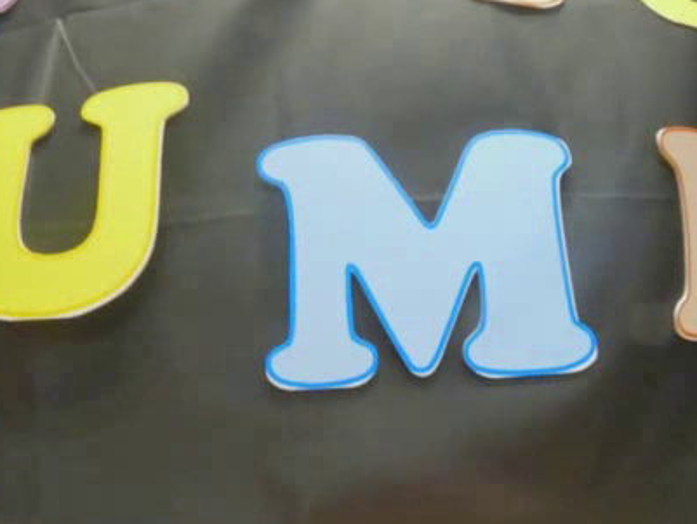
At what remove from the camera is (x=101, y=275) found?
1.932 feet

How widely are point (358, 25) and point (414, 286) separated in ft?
1.359

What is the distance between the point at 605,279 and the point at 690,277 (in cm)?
12.3

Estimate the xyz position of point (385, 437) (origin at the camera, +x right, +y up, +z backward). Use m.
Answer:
(0.042, -0.208, -0.558)

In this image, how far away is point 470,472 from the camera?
0.555m

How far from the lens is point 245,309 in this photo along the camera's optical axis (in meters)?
0.589

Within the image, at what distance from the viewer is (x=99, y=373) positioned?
0.558m

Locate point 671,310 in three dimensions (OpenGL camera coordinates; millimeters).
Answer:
(398, -51, -599)

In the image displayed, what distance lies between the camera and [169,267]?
59.4 centimetres

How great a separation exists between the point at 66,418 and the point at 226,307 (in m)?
0.234

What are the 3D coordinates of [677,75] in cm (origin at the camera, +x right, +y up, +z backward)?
(51.3, 34.4, -71.1)

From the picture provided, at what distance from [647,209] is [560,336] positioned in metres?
0.232

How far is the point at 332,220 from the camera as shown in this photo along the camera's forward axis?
1.997 feet

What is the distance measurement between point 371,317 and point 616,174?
1.276 feet

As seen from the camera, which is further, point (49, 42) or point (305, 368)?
point (49, 42)

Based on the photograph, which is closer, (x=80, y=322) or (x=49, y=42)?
(x=80, y=322)

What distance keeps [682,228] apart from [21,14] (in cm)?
103.6

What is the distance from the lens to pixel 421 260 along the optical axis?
60.6cm

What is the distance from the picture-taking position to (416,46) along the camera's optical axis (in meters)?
0.700

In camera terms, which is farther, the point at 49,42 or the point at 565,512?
the point at 49,42

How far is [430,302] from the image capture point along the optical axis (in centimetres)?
59.6
